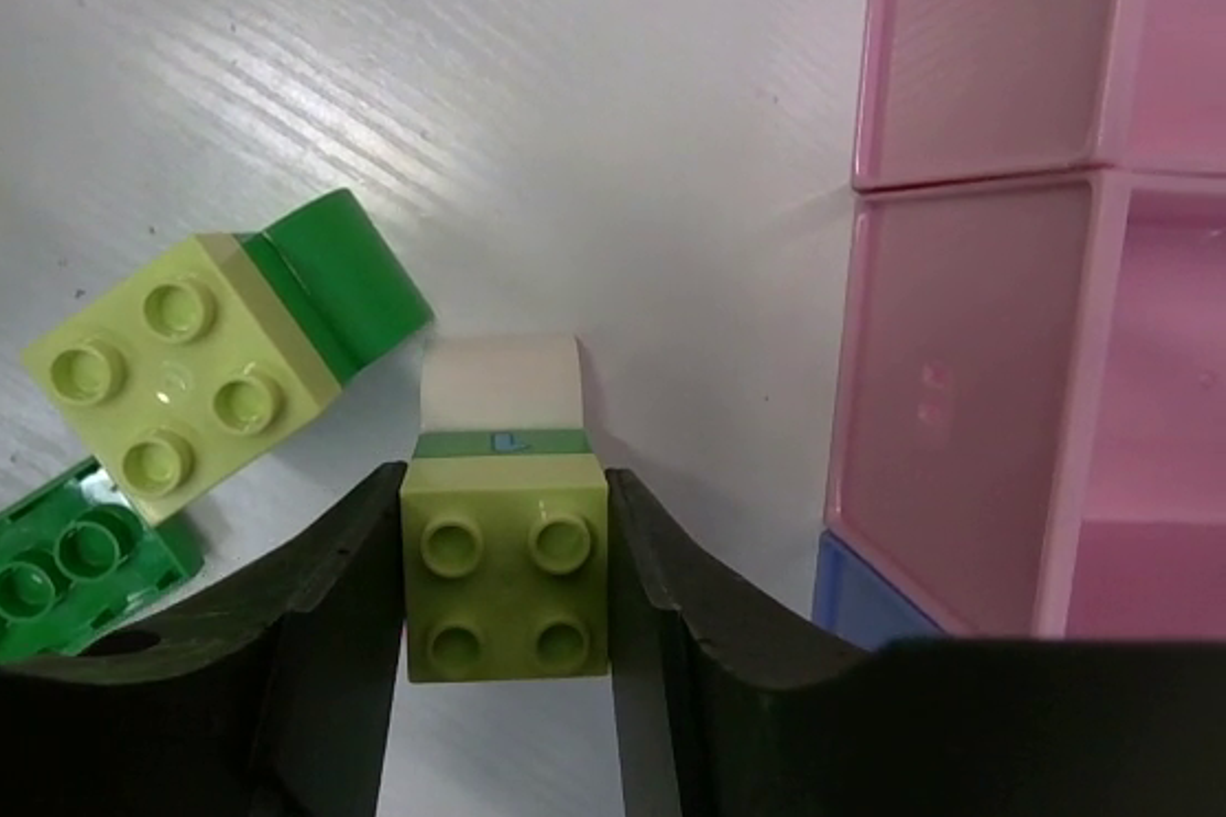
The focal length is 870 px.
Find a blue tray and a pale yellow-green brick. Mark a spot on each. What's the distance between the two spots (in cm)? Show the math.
Blue tray: at (857, 593), depth ≈ 18.0 cm
Pale yellow-green brick: at (505, 564), depth ≈ 12.9 cm
Offset in the image plane ≈ 7.4 cm
Depth offset = 18.0 − 12.9 = 5.1 cm
Distance = √(offset in the image plane² + depth offset²) = √(7.4² + 5.1²) = 9.0 cm
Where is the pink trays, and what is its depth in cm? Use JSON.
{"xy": [962, 362], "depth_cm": 14.2}
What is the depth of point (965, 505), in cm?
14.0
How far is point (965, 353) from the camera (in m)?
0.14
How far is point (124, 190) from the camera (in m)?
0.17
